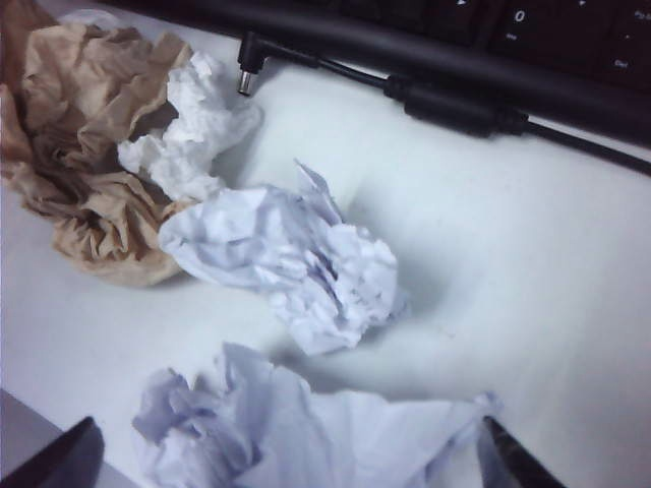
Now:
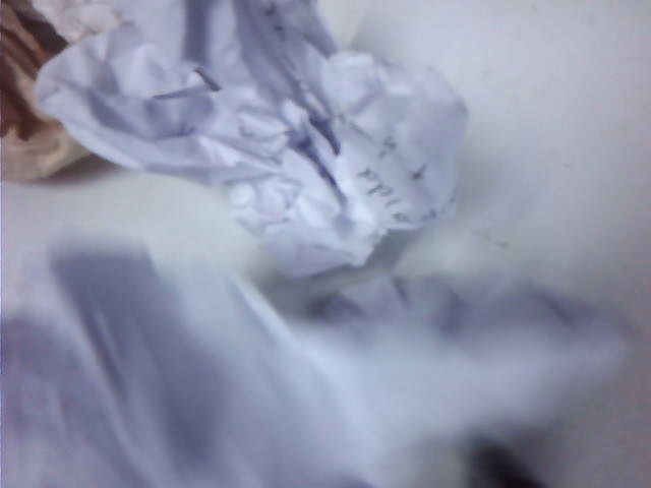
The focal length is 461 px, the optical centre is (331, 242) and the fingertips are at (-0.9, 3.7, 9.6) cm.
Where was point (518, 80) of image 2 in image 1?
[460, 227]
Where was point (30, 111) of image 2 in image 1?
[144, 242]
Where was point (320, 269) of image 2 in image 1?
[328, 349]
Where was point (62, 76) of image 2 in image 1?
[175, 229]
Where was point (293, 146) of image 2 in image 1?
[310, 275]
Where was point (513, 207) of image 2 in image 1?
[457, 310]
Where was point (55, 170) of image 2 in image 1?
[159, 281]
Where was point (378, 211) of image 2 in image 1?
[362, 314]
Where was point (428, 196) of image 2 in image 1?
[386, 307]
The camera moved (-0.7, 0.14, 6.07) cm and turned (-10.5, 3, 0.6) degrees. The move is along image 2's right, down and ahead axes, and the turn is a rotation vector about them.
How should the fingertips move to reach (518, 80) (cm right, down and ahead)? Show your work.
Match in image 1: (460, 227)
Lens distortion: small
Corrected for the turn = (460, 227) rotated by (10.5, -3, -0.6) degrees = (436, 140)
Shift in x = 436 - 518 = -82 px
Pixels from centre = 436 - 331 = 105 px
Depth = (focal length * move right - pixels from centre * move ahead) / shift = (461 * (-0.7) - 105 * 6.07) / (-82) = (-322.7 - 637.35) / (-82) = -960.05 / (-82) = 11.7 cm
Right of the camera = (x - centre x) * depth / focal length = (518 - 331) * 11.7 / 461 = 4.7 cm
Down from the camera = (y - centre y) * depth / focal length = (80 - 242) * 11.7 / 461 = -4.1 cm
Offset = (right, down, depth) - fingertips = (4.7, -4.1, 11.7) - (-0.9, 3.7, 9.6) = (5.6, -7.8, 2.1) cm
Between the fingers? no
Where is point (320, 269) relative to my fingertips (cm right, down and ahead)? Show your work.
Match in image 1: (328, 349)
Lens distortion: small, but the shift is too small to rely on once the turn is undone
Depth ≈ 10.9 cm
Right of the camera = (x - centre x) * depth / focal length = (320 - 331) * 10.9 / 461 = -0.3 cm
Down from the camera = (y - centre y) * depth / focal length = (269 - 242) * 10.9 / 461 = 0.6 cm
Offset = (right, down, depth) - fingertips = (-0.3, 0.6, 10.9) - (-0.9, 3.7, 9.6) = (0.6, -3.1, 1.3) cm
Between the fingers? no
